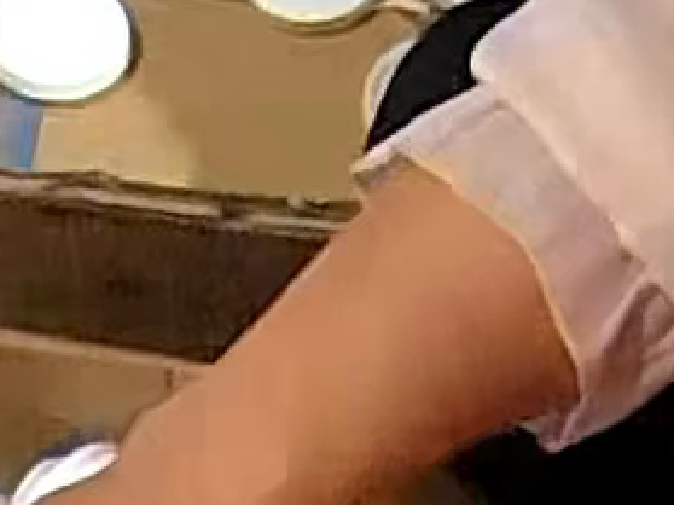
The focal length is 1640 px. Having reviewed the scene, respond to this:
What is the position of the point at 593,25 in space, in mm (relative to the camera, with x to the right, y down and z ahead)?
(62, -55, 412)

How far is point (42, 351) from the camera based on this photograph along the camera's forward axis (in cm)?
59.8

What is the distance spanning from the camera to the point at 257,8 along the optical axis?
1103 mm

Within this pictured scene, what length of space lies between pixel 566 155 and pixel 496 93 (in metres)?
0.02

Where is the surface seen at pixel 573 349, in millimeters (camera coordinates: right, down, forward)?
(56, 23, 391)

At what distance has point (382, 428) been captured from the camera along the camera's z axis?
371 mm

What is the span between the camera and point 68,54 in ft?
3.47

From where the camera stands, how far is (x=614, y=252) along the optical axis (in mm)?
392

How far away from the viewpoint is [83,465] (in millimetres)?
633

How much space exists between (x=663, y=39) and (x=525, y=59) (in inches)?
1.29

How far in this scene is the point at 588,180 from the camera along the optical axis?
39.8 centimetres

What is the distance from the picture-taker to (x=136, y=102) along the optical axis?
3.469 feet

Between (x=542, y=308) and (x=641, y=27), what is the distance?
0.245ft

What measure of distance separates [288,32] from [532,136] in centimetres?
69.4

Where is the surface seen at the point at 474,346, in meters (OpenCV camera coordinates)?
(0.032, 0.022, 0.380)

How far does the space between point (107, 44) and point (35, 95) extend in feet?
0.19

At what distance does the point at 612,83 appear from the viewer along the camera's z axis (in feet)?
1.31
